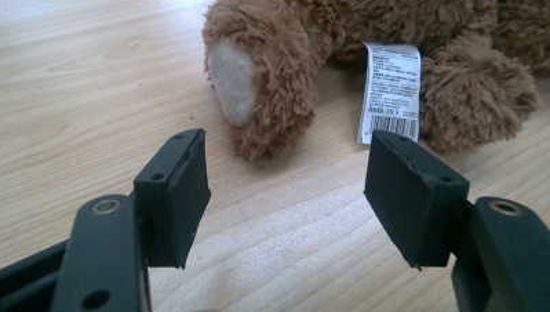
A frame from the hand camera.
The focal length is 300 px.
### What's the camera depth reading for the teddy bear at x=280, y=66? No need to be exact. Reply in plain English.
It's 15 cm away.

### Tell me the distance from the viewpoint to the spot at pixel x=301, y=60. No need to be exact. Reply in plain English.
Its depth is about 15 cm.

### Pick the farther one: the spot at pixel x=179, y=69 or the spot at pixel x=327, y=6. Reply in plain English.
The spot at pixel x=179, y=69 is more distant.

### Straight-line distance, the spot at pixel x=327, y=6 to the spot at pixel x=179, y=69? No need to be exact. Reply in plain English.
My estimate is 11 cm.

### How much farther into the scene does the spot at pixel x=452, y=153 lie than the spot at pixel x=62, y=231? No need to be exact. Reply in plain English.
My estimate is 4 cm.

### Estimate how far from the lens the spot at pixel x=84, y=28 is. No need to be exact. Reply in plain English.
I'd say 24 cm.

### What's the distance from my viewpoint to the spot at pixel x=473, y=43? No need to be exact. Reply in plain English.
Approximately 18 cm.

